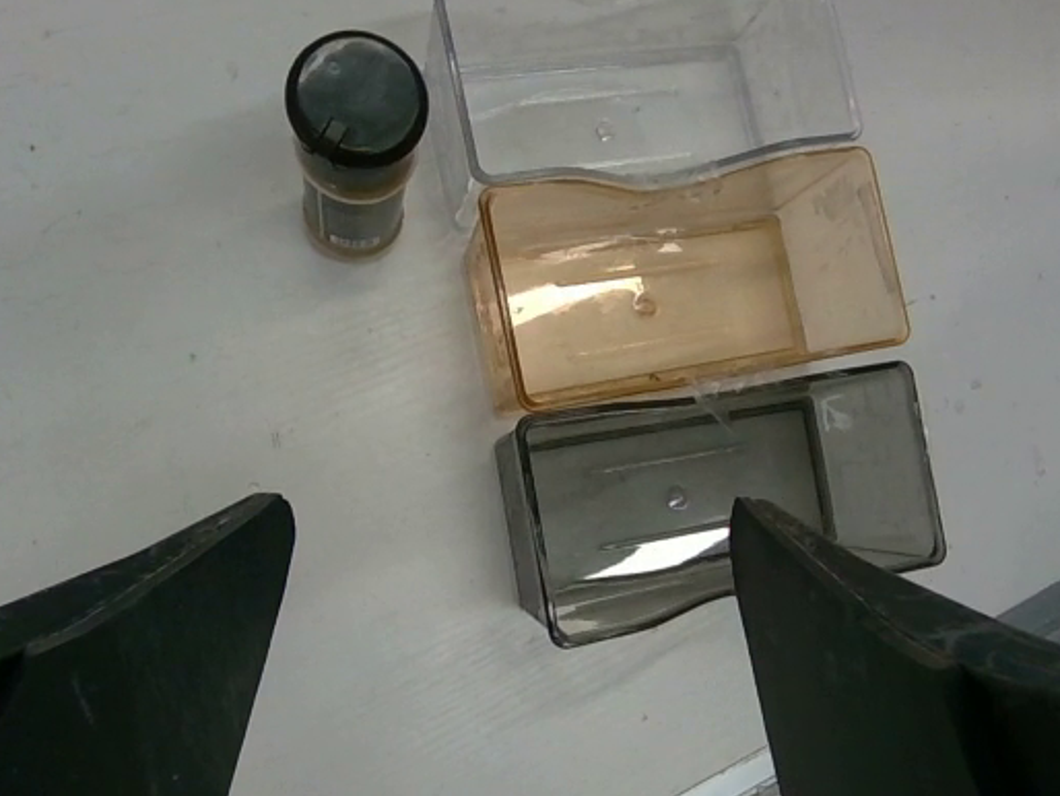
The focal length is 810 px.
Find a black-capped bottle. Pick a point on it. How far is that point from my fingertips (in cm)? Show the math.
Where the fingertips would meet: at (505, 516), depth ≈ 14.9 cm
Black-capped bottle: at (357, 170), depth ≈ 23.7 cm
Ahead = object depth - fingertip depth = 23.7 - 14.9 = 8.8 cm
Right of the fingertips ≈ -4.7 cm
Down from the fingertips ≈ -9.1 cm
Distance = √(ahead² + right² + down²) = √(8.8² + (-4.7)² + (-9.1)²) = 13.5 cm
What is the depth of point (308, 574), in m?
0.317
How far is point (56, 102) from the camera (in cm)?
31.1
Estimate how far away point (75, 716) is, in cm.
8.3
